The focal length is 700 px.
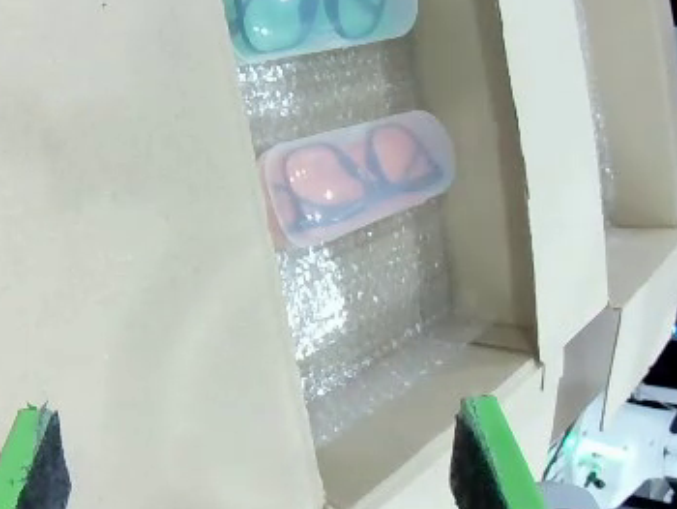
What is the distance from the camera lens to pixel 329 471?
35.4 cm

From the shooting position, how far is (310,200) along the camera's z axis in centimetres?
38.1

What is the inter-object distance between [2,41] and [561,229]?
0.335 m

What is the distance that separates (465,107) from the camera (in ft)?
1.474

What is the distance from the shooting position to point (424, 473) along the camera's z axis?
35.6 cm

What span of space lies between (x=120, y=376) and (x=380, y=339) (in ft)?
0.860

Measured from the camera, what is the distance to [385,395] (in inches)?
16.94

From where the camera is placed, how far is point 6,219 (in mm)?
227

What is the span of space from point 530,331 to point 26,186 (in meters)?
0.339

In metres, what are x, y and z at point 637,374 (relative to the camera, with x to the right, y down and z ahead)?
(0.300, 0.120, 0.654)

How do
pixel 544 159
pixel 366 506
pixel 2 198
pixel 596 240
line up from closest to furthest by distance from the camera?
pixel 2 198
pixel 366 506
pixel 544 159
pixel 596 240

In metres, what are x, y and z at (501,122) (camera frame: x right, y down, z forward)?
(0.104, -0.081, 0.430)

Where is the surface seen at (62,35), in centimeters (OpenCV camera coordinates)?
(-9.9, -7.9, 23.1)

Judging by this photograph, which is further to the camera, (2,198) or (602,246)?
(602,246)

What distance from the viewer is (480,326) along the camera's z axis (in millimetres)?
478

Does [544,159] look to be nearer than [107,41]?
No

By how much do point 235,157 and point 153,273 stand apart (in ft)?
0.181

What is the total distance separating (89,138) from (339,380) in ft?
0.882

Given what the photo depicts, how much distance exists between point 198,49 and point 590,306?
0.323 meters

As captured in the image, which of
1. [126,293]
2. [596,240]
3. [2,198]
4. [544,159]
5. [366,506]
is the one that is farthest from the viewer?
[596,240]

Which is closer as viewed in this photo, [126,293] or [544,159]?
[126,293]

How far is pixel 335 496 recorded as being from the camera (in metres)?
0.331

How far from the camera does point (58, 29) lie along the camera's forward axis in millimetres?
231
